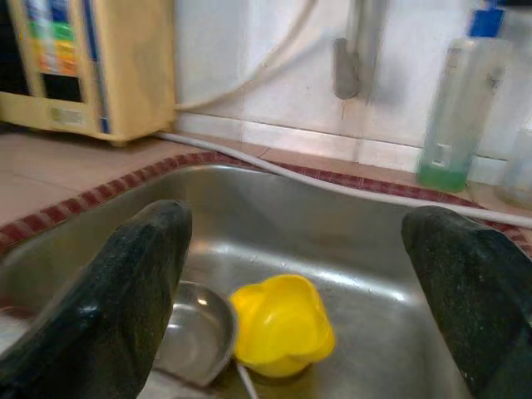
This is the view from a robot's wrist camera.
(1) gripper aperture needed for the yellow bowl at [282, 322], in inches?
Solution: About 3.9 inches, judging by the image.
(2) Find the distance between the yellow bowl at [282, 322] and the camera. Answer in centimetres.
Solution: The depth is 37.2 centimetres.
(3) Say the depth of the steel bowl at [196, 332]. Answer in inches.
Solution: It's 15.2 inches away.
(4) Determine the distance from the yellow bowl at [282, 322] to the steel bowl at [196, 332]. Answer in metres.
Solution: Around 0.101 metres, point to point.
